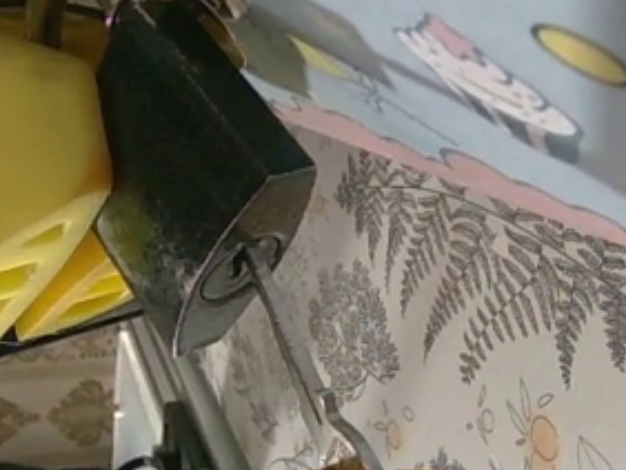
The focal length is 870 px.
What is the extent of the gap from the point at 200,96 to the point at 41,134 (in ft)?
0.079

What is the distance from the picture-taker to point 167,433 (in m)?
0.558

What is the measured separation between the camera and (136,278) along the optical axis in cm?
10.9

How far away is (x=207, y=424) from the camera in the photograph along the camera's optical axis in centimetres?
49.7

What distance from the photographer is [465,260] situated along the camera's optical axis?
0.784 feet

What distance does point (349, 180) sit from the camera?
30.8 centimetres

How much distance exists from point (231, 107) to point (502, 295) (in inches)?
5.64

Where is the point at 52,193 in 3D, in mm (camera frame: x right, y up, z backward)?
(-31, 5, -106)

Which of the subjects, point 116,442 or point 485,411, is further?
point 116,442

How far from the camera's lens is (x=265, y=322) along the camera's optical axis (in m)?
0.402

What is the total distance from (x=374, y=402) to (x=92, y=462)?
1.901 feet

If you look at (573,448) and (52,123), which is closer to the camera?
(52,123)

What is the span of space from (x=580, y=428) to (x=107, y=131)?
0.134 metres

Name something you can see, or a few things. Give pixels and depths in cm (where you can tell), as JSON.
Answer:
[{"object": "small dark padlock", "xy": [187, 185], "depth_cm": 9.9}, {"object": "thin metal key", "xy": [305, 366]}]

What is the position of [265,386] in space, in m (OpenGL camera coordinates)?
(-0.022, -0.069, -0.404)

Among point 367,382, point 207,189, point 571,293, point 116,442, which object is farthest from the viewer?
point 116,442

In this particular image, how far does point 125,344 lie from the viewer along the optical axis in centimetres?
74.1

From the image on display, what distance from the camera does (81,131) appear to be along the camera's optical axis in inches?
4.24
